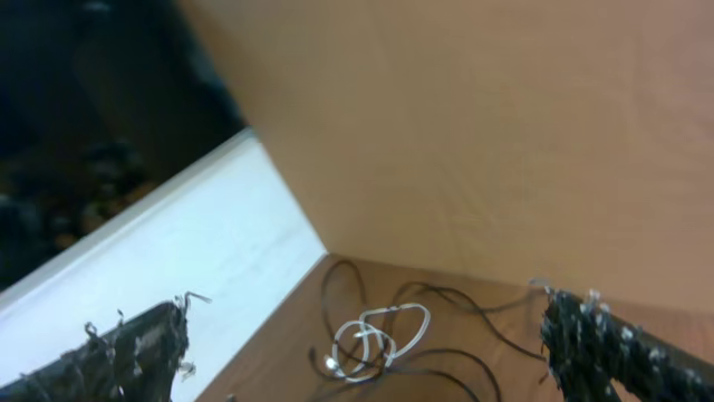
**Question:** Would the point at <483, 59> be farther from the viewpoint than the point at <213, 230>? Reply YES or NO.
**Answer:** NO

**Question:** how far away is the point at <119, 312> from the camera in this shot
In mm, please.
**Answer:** 640

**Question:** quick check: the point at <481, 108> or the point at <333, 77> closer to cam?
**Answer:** point at <481, 108>

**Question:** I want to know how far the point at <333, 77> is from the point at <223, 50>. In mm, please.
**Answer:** 272

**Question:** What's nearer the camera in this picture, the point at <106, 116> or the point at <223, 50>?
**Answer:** point at <223, 50>

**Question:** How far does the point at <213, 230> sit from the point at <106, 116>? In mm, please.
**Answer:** 502

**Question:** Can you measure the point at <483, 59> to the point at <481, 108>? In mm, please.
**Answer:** 66

